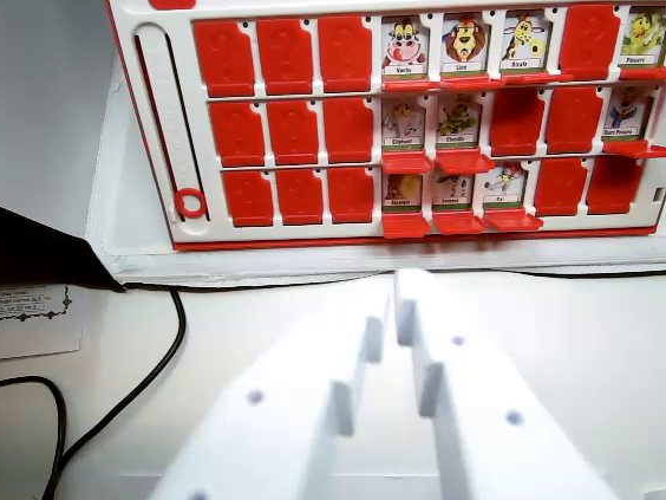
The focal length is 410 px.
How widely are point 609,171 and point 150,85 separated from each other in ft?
0.869

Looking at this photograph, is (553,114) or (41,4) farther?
(41,4)

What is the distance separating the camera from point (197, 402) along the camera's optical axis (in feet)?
0.844

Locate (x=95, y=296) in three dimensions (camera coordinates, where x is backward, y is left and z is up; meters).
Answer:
(-0.284, 0.160, -0.031)

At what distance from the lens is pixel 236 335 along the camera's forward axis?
269 mm

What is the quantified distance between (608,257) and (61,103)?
1.185 ft

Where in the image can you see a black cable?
(145, 380)

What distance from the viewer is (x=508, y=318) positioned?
0.261 meters

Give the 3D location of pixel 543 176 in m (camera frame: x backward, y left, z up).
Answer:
(-0.239, -0.126, 0.044)

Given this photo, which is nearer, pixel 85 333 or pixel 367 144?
pixel 367 144

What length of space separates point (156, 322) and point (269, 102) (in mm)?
161

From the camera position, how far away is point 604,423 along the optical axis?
0.777 feet

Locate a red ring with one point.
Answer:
(189, 201)

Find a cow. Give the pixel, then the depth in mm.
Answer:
[404, 49], 214 mm

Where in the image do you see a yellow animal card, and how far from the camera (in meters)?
[645,36], 0.204 meters

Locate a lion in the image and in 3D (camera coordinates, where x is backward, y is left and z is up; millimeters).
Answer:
[464, 43], at (-211, -69, 109)

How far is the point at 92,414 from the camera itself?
26.0 cm

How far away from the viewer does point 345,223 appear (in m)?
0.259

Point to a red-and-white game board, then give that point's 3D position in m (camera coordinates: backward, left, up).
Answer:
(157, 114), at (-0.232, 0.098, 0.076)

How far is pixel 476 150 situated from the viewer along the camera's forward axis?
0.231m

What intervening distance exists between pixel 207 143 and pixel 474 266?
0.597 ft

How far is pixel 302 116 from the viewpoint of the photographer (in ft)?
0.744
